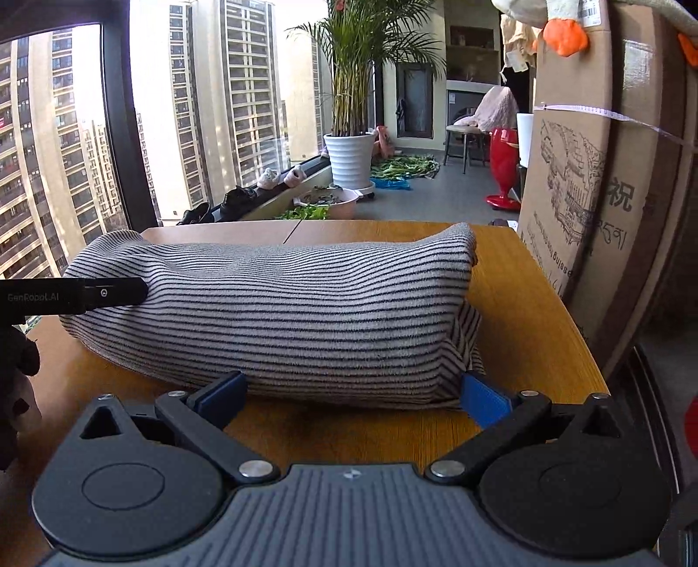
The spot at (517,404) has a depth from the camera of 8.5 centimetres.
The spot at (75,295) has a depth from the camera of 13.5 centimetres.
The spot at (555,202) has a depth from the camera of 49.6 centimetres.
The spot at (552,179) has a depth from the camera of 51.3 centimetres.
